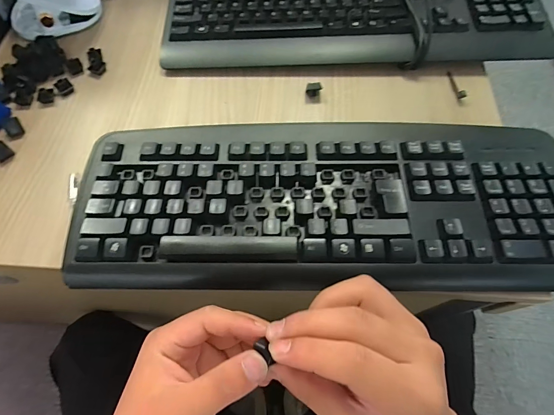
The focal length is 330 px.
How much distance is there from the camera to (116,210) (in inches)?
11.61

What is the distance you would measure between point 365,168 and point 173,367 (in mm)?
234

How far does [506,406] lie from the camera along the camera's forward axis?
92.7cm

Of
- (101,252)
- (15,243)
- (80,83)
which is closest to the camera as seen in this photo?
(101,252)

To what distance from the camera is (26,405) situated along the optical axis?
908 mm

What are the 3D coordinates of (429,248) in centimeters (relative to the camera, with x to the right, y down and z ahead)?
(12.5, 3.4, 27.7)

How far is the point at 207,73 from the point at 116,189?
18.6 cm

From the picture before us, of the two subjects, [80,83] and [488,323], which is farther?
[488,323]

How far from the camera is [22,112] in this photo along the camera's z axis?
0.372 meters

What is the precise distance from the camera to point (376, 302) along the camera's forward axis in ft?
0.674

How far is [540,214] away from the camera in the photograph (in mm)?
289

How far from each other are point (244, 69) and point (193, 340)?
0.312m

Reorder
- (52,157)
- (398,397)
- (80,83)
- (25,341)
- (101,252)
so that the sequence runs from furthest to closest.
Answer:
(25,341) → (80,83) → (52,157) → (101,252) → (398,397)

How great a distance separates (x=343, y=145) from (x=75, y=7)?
1.271ft

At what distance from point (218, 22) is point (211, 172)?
0.209m

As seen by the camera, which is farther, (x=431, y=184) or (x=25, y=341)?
(x=25, y=341)

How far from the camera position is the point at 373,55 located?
389 millimetres

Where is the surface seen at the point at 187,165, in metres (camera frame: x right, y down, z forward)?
(-0.084, -0.040, 0.313)

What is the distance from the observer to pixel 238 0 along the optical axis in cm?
41.4

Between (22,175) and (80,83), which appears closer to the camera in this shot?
(22,175)

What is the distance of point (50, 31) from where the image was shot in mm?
418

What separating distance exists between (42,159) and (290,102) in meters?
0.270

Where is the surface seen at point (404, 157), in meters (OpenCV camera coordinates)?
(0.121, -0.047, 0.320)
